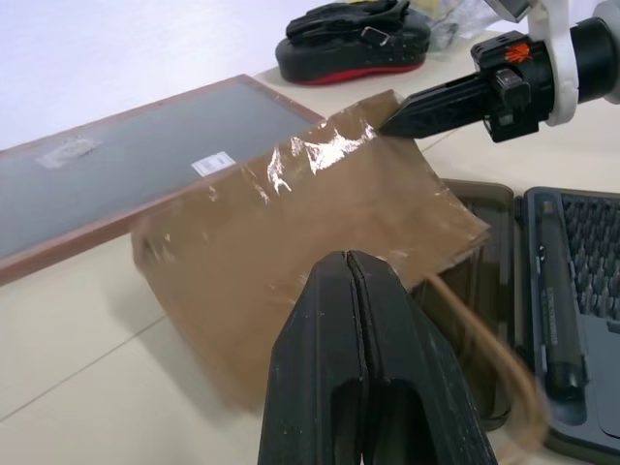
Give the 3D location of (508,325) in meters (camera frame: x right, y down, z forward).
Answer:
(0.119, 0.056, 0.226)

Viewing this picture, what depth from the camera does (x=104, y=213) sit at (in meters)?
0.374

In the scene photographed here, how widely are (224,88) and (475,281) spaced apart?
19.96 inches

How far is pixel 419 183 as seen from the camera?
0.901 ft

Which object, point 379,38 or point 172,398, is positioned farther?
point 379,38

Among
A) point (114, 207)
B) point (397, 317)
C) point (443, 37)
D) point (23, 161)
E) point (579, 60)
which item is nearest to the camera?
point (397, 317)

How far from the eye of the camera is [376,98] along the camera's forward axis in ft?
0.905

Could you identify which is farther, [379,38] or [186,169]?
[379,38]

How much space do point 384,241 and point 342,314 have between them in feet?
0.635

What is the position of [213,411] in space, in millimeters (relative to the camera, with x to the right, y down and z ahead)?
(-55, 102, 215)

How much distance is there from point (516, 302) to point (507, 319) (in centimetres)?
1.6

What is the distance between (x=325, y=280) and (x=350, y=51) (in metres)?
0.558

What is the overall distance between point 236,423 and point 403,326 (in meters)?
0.178

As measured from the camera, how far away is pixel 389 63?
1.872 ft

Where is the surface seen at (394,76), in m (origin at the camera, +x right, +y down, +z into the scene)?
(0.132, -0.244, 0.584)

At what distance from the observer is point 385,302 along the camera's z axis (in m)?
0.070

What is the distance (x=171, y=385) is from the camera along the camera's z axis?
23.1 centimetres

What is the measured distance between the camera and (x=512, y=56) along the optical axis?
0.225 metres

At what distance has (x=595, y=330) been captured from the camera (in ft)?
0.696

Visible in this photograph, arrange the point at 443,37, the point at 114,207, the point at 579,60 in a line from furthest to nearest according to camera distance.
the point at 443,37, the point at 114,207, the point at 579,60

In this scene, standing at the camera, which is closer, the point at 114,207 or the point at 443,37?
the point at 114,207

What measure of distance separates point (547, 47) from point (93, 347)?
348 millimetres

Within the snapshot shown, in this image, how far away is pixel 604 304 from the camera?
0.732 feet
